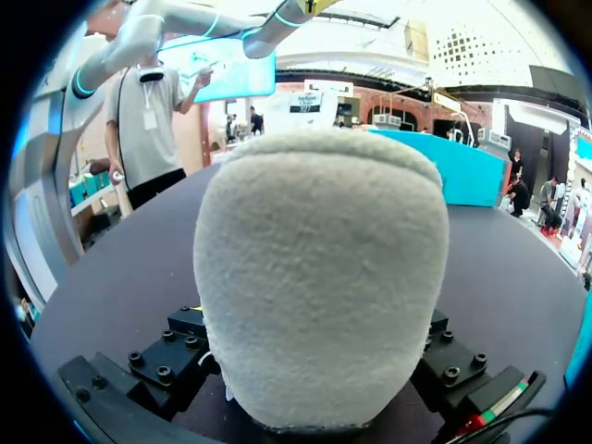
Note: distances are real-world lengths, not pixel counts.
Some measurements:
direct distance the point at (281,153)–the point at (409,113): 6.56m
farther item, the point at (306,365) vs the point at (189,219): the point at (189,219)
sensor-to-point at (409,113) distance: 4.66m
